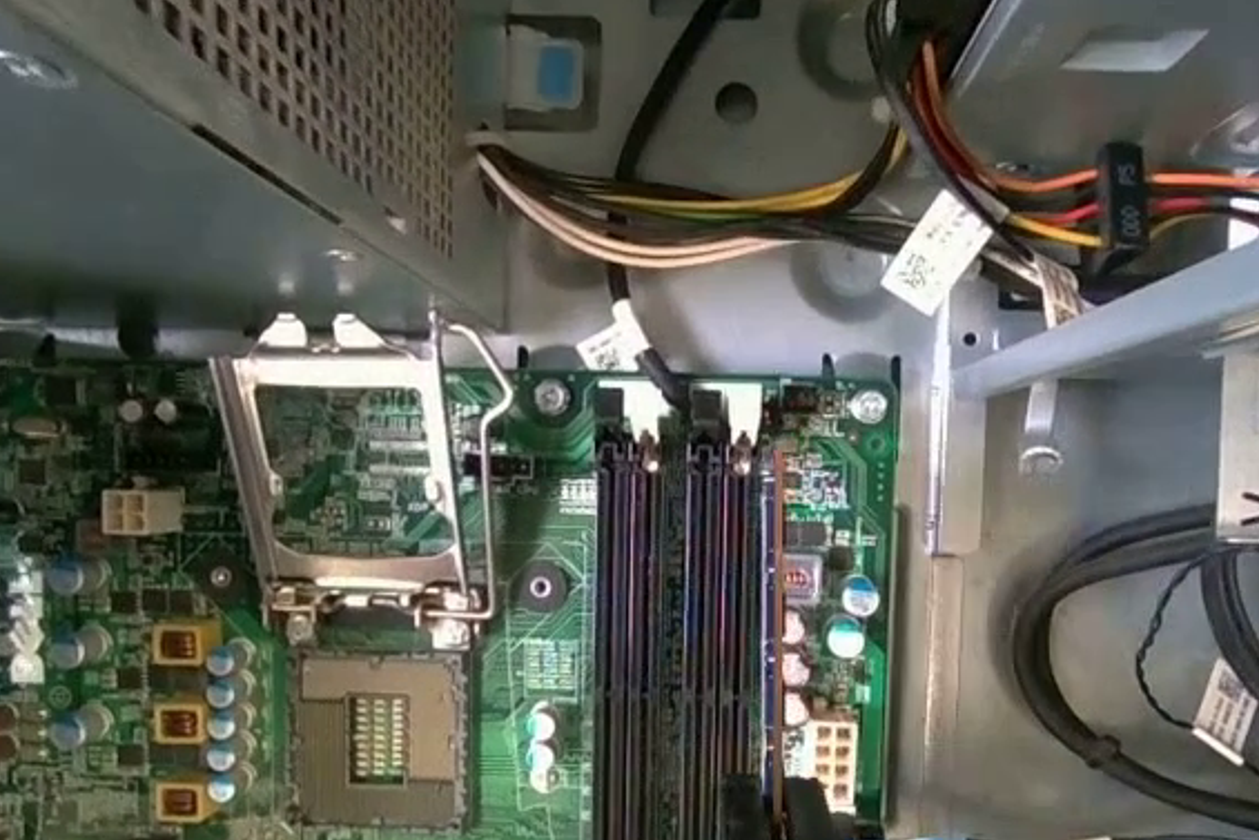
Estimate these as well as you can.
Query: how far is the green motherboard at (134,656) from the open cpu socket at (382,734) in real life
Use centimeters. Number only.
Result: 6.1
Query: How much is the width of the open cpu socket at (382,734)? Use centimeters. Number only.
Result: 3.8
